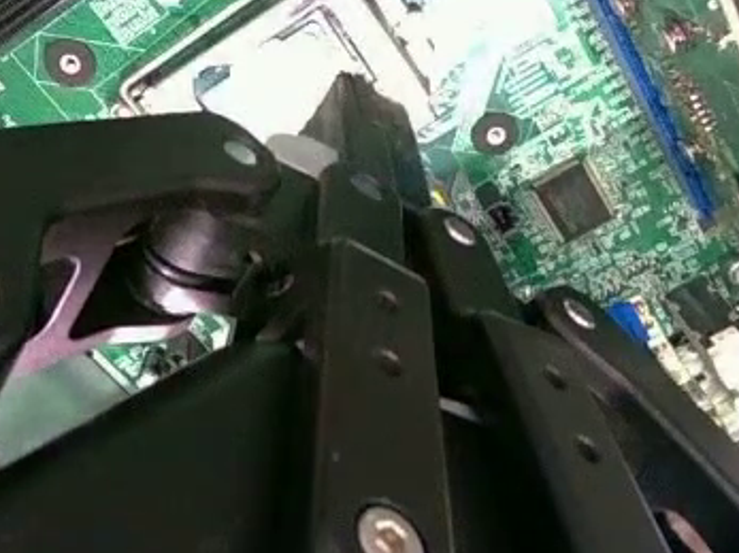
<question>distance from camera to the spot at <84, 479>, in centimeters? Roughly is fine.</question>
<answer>6 cm.</answer>
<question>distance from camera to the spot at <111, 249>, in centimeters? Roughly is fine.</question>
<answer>10 cm.</answer>
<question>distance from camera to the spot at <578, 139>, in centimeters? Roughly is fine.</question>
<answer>22 cm.</answer>
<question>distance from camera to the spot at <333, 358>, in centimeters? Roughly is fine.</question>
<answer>8 cm.</answer>
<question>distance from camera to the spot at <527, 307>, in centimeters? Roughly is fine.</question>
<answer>12 cm.</answer>
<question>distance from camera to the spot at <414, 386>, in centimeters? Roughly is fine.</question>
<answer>8 cm.</answer>
